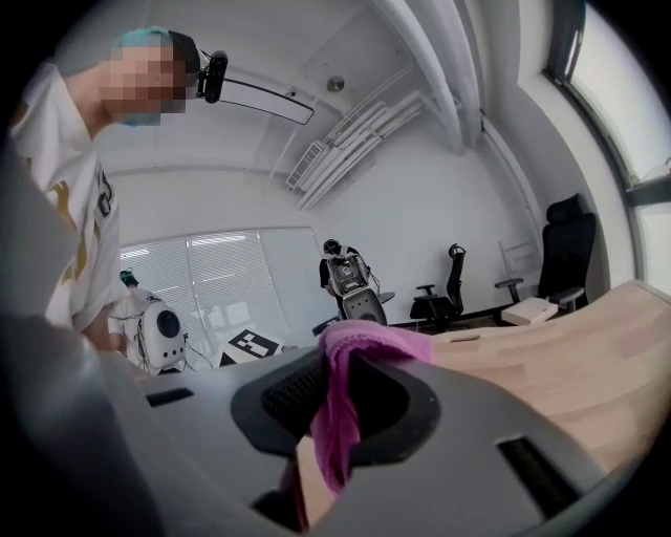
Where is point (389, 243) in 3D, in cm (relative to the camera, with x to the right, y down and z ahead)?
(74.5, -37.0, 227.9)

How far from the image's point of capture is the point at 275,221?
8.619ft

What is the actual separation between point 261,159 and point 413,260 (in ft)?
9.589

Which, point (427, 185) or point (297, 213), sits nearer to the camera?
point (427, 185)

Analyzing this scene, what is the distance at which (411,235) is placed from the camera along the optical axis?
2040 millimetres

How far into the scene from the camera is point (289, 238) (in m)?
2.724

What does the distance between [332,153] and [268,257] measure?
1850 millimetres

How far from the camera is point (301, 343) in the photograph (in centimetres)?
230.5

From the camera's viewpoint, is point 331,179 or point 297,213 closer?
point 331,179

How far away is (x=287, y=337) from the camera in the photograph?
221.7 cm

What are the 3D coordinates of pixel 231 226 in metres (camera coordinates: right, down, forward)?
(-1.675, -0.662, 2.132)

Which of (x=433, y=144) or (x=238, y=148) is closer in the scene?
(x=433, y=144)

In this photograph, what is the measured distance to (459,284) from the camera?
143.8 cm

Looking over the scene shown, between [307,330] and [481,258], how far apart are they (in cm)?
261.9

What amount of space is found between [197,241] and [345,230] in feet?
7.738

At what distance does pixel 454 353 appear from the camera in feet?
1.286

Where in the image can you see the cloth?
(338, 403)

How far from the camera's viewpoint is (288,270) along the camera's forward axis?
2549 mm
